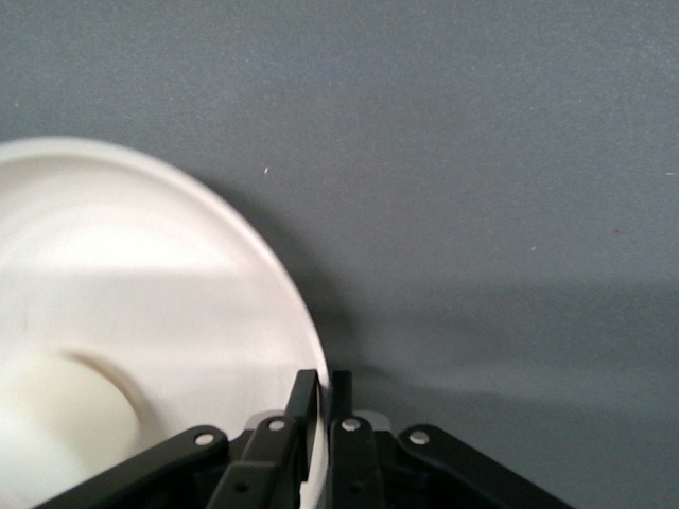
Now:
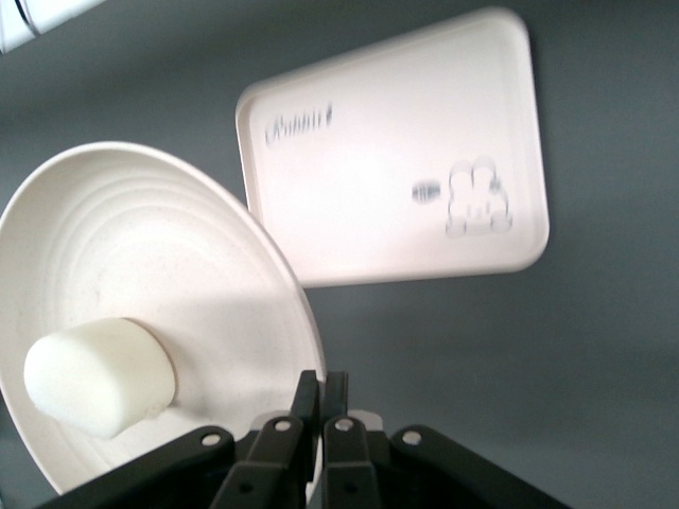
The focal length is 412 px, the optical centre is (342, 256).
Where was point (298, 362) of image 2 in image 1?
moved
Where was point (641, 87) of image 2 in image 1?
out of view
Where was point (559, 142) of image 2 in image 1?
out of view
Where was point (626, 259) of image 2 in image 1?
out of view
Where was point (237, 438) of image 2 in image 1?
moved
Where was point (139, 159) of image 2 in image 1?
moved
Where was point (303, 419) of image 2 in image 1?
on the gripper
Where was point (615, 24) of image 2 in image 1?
out of view
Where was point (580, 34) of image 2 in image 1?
out of view
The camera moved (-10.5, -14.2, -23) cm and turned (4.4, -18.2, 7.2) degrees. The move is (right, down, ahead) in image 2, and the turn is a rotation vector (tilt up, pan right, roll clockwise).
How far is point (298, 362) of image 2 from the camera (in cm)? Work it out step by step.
Same point in image 1: it moved, so can't triangulate
Depth: about 17.1 cm
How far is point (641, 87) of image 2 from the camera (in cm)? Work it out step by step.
Same point in image 1: out of view, so can't triangulate
Depth: about 31.5 cm
